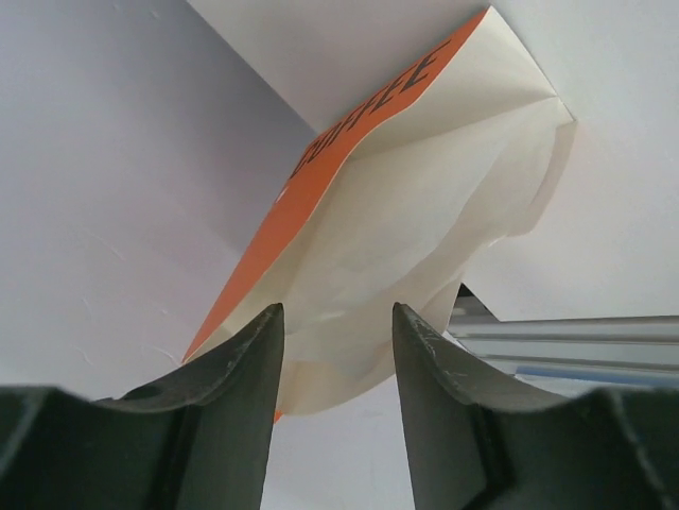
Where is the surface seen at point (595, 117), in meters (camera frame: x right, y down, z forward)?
(0.090, -0.050, 0.146)

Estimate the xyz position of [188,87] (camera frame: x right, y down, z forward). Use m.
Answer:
(-0.088, -0.097, 0.234)

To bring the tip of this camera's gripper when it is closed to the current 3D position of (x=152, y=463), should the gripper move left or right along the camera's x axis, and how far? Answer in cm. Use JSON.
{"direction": "left", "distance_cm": 2.2}

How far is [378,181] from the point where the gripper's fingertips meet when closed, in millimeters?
50

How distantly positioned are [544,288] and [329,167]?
158 millimetres

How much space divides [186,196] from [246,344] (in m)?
0.155

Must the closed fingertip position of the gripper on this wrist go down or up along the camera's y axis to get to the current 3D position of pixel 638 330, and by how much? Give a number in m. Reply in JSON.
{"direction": "down", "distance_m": 0.022}

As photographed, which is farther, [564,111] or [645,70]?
[564,111]

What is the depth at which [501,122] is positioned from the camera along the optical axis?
0.474ft

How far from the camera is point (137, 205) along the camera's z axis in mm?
216

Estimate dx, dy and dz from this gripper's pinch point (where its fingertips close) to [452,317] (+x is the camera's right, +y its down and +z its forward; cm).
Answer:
(8.9, 2.9, 18.1)

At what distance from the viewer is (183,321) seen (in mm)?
224

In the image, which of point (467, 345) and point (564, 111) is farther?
point (467, 345)

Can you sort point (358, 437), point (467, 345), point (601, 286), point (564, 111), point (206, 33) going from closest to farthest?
point (564, 111)
point (601, 286)
point (206, 33)
point (358, 437)
point (467, 345)

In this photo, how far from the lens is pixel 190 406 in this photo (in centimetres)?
5.7

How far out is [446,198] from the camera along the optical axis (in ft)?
0.464

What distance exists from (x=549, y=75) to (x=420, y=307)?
0.092 m

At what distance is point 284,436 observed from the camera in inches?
9.77

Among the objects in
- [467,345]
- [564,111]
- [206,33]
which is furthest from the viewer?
[467,345]

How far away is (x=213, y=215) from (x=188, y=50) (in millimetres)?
94

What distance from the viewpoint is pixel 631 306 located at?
212 mm

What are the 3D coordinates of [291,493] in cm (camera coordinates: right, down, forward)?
(-3.1, 14.2, 24.8)

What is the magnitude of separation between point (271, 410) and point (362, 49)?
0.469 feet

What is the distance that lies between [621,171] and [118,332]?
0.235 meters

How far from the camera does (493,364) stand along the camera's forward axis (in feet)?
1.124

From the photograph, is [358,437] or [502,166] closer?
[502,166]

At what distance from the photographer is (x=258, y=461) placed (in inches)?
3.88
